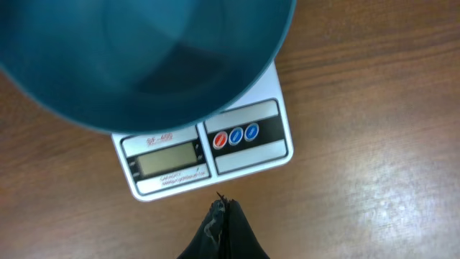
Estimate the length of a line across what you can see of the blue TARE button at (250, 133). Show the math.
Real size ~ 1.7 cm
Edge pixels: (247, 140), (256, 123)
Apparent size = sqrt((256 - 247)**2 + (140 - 123)**2) = 19 px
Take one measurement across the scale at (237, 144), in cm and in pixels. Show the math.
Real size ~ 15.4 cm
Edge pixels: (123, 169), (285, 111)
Apparent size = sqrt((285 - 123)**2 + (169 - 111)**2) = 172 px
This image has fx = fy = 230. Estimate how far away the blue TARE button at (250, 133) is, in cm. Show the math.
Distance from the camera = focal length * real size / apparent size = 230 * 1.7 / 19 = 20.6 cm
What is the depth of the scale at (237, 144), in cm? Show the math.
Distance from the camera = focal length * real size / apparent size = 230 * 15.4 / 172 = 20.6 cm
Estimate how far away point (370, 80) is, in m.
0.231
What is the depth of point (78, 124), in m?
0.122
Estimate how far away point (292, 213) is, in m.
0.235
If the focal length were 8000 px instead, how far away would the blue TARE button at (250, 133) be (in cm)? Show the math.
Distance from the camera = focal length * real size / apparent size = 8000 * 1.7 / 19 = 715.8 cm
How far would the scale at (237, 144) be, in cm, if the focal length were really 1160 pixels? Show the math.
Distance from the camera = focal length * real size / apparent size = 1160 * 15.4 / 172 = 103.9 cm
